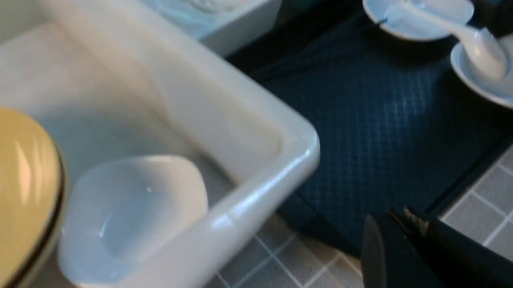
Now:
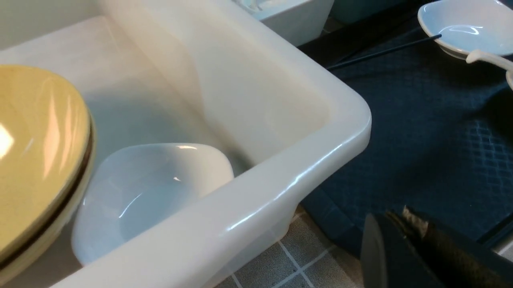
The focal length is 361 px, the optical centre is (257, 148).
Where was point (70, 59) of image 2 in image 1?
[26, 75]
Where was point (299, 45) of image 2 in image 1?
[254, 38]
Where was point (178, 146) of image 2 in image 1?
[149, 160]
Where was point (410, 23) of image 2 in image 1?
[357, 7]
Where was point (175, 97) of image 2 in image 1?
[139, 105]
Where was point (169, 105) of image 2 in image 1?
[133, 113]
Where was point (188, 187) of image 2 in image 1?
[163, 197]
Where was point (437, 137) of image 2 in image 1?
[388, 119]
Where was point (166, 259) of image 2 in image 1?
out of view
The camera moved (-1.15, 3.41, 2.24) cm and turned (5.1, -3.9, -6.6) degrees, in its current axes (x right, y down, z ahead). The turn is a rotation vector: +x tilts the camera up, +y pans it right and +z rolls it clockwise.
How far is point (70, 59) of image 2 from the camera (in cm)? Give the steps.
In image 1: (26, 75)
Lens distortion: small
Without the rotation = (26, 75) rotated by (-5.1, 3.9, 6.6) degrees = (70, 87)
Shift in y = 87 - 59 = 28 px
Pixels from centre = 87 - 148 = -61 px
Depth = (focal length * move down - pixels from centre * move ahead) / shift = (361 * 3.41 - (-61) * 2.24) / 28 = (1231.01 - (-136.64)) / 28 = 1367.65 / 28 = 48.8 cm
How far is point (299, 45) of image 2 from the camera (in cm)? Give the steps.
In image 1: (254, 38)
Lens distortion: small
Without the rotation = (254, 38) rotated by (-5.1, 3.9, 6.6) degrees = (289, 74)
Shift in y = 74 - 45 = 29 px
Pixels from centre = 74 - 148 = -74 px
Depth = (focal length * move down - pixels from centre * move ahead) / shift = (361 * 3.41 - (-74) * 2.24) / 29 = (1231.01 - (-165.76)) / 29 = 1396.77 / 29 = 48.2 cm
